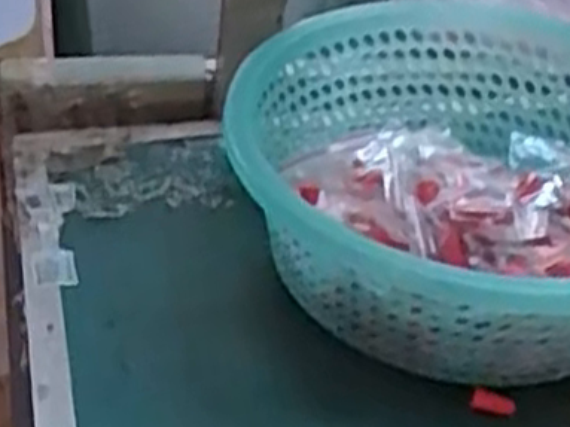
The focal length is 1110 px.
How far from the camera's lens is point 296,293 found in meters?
0.622

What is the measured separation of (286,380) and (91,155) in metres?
0.223

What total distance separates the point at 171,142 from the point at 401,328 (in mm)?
256

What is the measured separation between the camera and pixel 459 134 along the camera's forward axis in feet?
2.488

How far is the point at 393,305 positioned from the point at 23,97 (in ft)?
1.138

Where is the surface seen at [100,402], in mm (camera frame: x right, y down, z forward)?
(-94, 96, 562)

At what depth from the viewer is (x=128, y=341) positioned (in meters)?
0.606

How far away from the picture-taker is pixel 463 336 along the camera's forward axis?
55.8 centimetres

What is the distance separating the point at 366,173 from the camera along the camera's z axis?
0.676 metres

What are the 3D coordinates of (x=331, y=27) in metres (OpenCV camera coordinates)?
(0.028, -0.116, 0.699)

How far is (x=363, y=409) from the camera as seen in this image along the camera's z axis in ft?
1.934

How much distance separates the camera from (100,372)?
1.902 ft

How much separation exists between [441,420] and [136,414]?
0.515 feet

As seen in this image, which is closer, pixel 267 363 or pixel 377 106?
pixel 267 363

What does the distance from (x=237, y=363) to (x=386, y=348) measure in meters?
0.079

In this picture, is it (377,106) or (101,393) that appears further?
(377,106)

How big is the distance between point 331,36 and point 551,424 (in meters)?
0.267

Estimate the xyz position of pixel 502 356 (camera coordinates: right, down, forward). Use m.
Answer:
(0.108, 0.072, 0.574)

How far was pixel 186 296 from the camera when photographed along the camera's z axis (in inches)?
25.51

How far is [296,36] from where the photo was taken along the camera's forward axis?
26.66 inches
